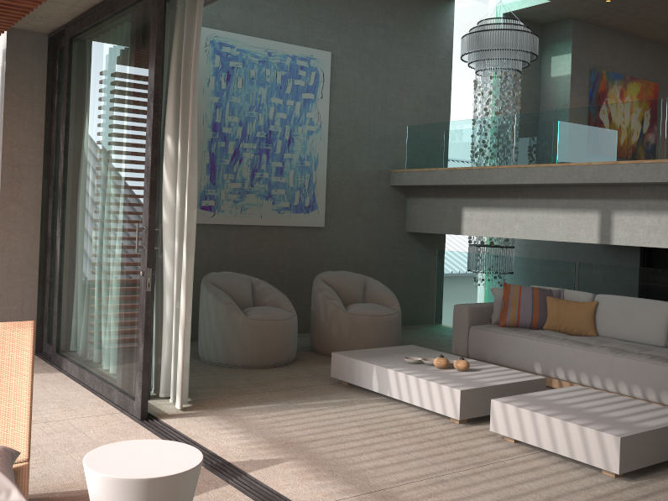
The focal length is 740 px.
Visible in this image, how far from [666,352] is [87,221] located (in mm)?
4651

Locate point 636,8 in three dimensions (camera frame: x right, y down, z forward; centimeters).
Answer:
(406, -324, 992)

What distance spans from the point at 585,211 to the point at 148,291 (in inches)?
179

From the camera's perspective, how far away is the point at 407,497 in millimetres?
3758

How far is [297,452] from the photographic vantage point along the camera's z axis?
171 inches

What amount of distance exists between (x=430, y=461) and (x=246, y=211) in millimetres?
4324

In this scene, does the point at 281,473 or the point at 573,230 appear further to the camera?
the point at 573,230

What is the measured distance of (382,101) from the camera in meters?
9.12

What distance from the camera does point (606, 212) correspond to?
7.21 metres

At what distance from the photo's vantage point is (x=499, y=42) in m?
9.49

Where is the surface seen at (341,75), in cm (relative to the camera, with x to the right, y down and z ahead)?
(10, -208, 873)

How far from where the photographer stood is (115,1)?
530 centimetres

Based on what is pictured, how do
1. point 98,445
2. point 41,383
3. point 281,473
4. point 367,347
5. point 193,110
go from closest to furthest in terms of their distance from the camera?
point 281,473 < point 98,445 < point 193,110 < point 41,383 < point 367,347

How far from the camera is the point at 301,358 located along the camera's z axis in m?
7.12

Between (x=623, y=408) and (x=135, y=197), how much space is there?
11.3 ft

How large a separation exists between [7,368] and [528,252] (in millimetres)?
7782

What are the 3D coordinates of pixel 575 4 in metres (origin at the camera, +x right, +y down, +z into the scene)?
(3.21, -3.27, 9.80)

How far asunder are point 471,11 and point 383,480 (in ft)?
25.6

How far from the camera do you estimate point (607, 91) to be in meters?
11.0

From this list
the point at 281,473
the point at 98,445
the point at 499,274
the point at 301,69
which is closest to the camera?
the point at 281,473

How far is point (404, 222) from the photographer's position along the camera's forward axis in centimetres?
946

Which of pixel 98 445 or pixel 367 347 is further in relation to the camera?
pixel 367 347
